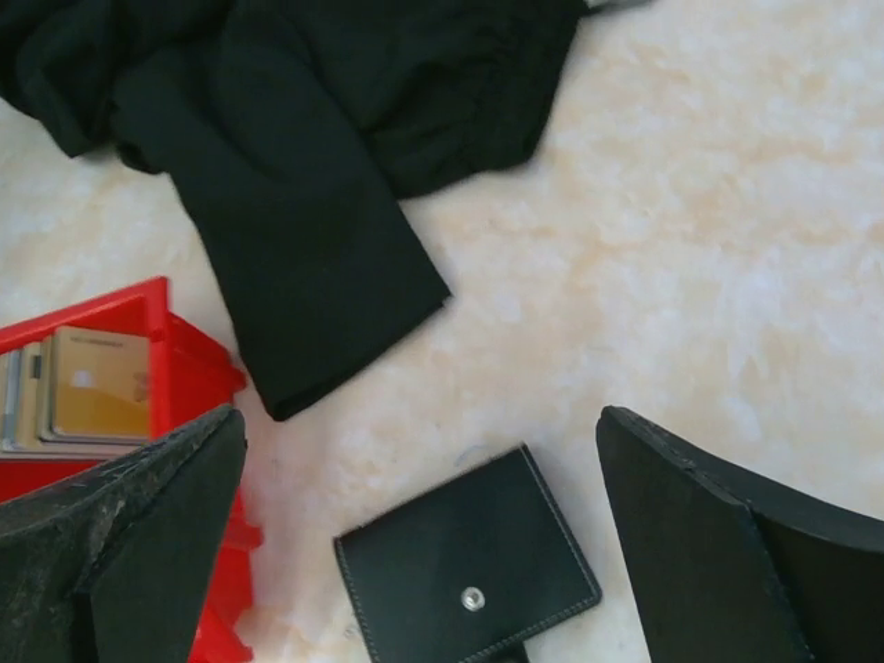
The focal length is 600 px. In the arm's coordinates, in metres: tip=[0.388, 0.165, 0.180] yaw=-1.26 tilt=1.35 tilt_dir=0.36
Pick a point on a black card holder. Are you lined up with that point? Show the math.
Black card holder: at (466, 569)
Spot straight below the gripper: (491, 518)
Gap right in the image ≈ -0.013 m
Gap up in the image ≈ -0.021 m
Image right, in the arm's axes = (cos(yaw), sin(yaw)) = (cos(-1.26), sin(-1.26)) = (0.306, -0.952)
Image up, in the arm's axes = (-sin(yaw), cos(yaw)) = (0.952, 0.306)
Move = gap right × image right + gap up × image up = -0.013 × (0.306, -0.952) + (-0.021) × (0.952, 0.306) = (-0.024, 0.006) m
Target = tip + move = (0.388, 0.165) + (-0.024, 0.006) = (0.364, 0.171) m
Length of the move = √((-0.024)² + 0.006²) = 0.025 m
Lined up (within 0.02 m)? 0.025 ≥ 0.02, so no
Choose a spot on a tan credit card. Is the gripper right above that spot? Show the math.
Tan credit card: at (100, 380)
Spot straight below the gripper: (491, 518)
Gap right in the image ≈ -0.186 m
Gap up in the image ≈ 0.065 m
Image right, in the arm's axes = (cos(yaw), sin(yaw)) = (cos(-1.26), sin(-1.26)) = (0.306, -0.952)
Image up, in the arm's axes = (-sin(yaw), cos(yaw)) = (0.952, 0.306)
Move = gap right × image right + gap up × image up = -0.186 × (0.306, -0.952) + 0.065 × (0.952, 0.306) = (0.005, 0.197) m
Target = tip + move = (0.388, 0.165) + (0.005, 0.197) = (0.393, 0.362) m
Length of the move = √(0.005² + 0.197²) = 0.197 m
Lined up (within 0.02 m)? 0.197 ≥ 0.02, so no
